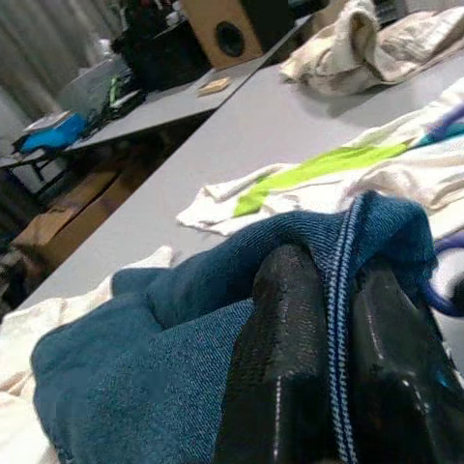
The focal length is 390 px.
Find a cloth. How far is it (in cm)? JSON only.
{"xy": [351, 57], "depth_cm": 60.2}
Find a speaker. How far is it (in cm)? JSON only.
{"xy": [235, 31], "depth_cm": 117.3}
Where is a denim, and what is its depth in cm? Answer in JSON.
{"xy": [130, 376], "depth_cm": 10.6}
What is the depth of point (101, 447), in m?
0.101
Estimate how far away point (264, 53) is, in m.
1.189
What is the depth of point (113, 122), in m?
1.385
